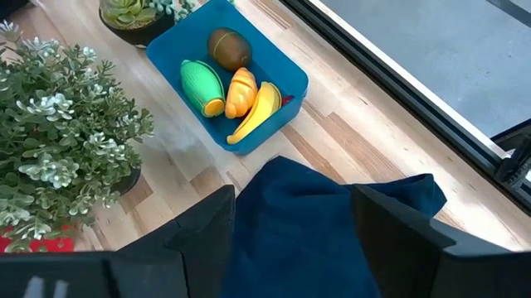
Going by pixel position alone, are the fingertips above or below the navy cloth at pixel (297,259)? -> Above
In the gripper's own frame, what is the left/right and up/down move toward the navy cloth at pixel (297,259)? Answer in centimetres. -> Right by 1.8 centimetres, down by 16.2 centimetres
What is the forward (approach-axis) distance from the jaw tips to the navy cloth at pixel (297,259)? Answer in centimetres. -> 13.9 centimetres
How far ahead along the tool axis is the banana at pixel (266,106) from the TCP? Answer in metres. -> 0.240 metres
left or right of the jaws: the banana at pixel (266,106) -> Left
